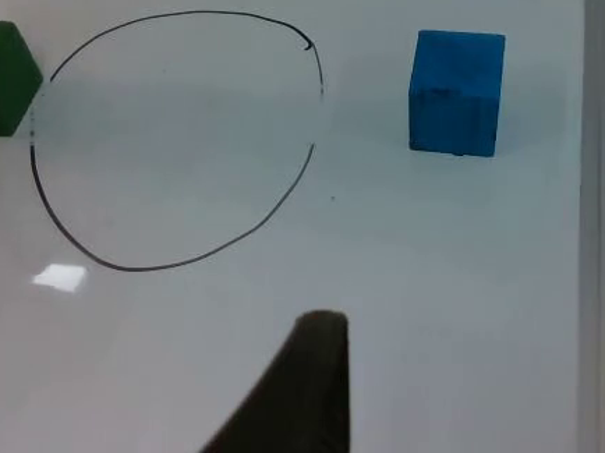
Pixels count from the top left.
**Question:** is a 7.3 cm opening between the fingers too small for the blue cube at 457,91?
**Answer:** Nope

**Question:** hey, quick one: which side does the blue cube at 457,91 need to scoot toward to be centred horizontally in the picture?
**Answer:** Left

